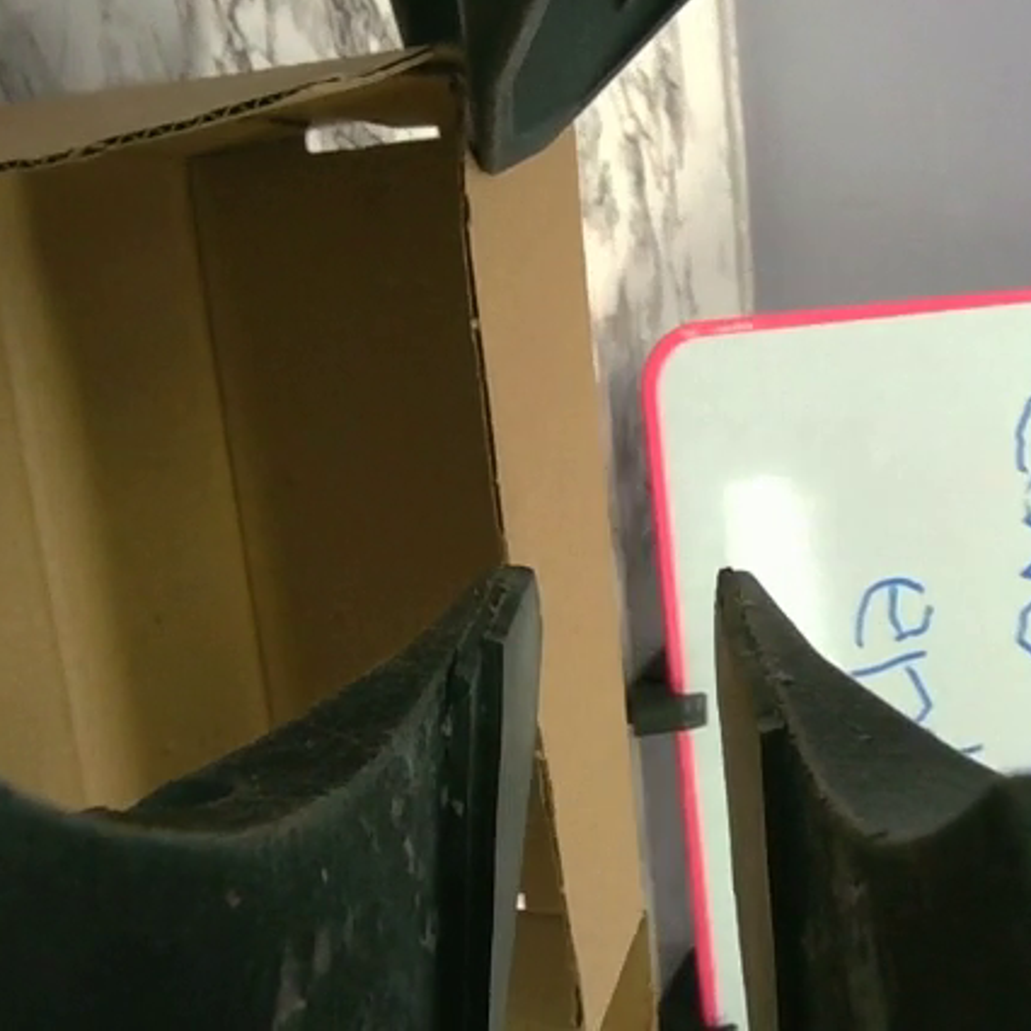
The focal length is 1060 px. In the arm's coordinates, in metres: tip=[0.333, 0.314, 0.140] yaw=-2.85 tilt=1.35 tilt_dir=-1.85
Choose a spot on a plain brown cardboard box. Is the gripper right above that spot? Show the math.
Plain brown cardboard box: pixel (117, 402)
Going straight down, the gripper lands at: (38, 584)
Error right in the picture ≈ 0.014 m
Error up in the picture ≈ 0.036 m
Picture right, in the arm's axes = (cos(yaw), sin(yaw)) = (cos(-2.85), sin(-2.85)) = (-0.958, -0.287)
Picture up, in the arm's axes = (-sin(yaw), cos(yaw)) = (0.287, -0.958)
Move = error right · picture right + error up · picture up = 0.014 · (-0.958, -0.287) + 0.036 · (0.287, -0.958) = (-0.003, -0.039) m
Target = tip + move = (0.333, 0.314) + (-0.003, -0.039) = (0.330, 0.275) m
Length of the move = √((-0.003)² + (-0.039)²) = 0.039 m
Lined up (within 0.02 m)? 0.039 ≥ 0.02, so no
